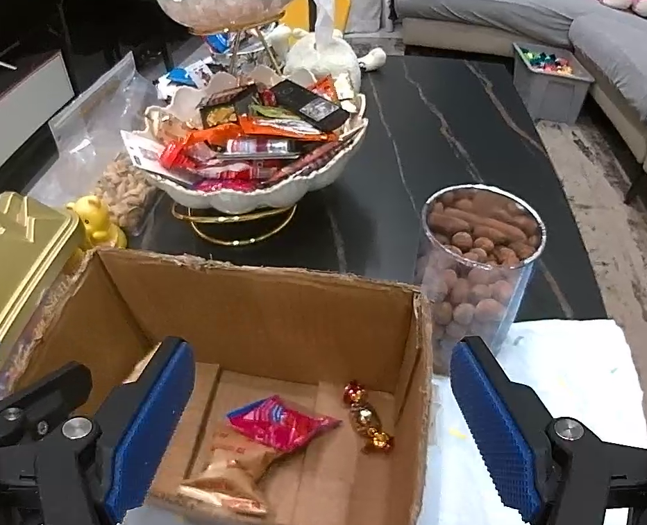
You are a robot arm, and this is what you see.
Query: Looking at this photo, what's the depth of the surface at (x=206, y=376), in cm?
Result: 36.0 cm
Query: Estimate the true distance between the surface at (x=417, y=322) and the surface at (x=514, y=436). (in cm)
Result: 16.2 cm
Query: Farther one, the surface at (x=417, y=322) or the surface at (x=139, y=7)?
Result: the surface at (x=139, y=7)
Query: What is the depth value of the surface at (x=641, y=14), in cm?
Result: 131.5 cm
